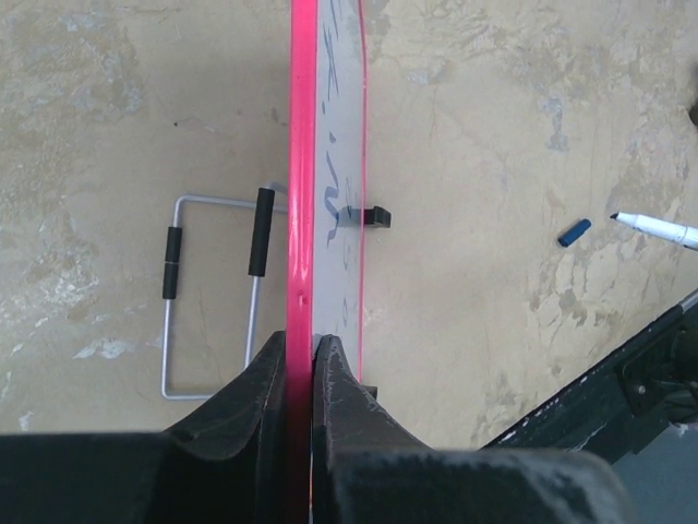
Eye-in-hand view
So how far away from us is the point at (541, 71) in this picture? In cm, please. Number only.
47.9

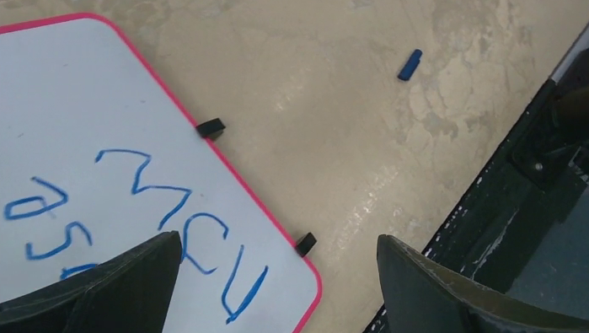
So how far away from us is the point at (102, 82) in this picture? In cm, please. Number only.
31.4

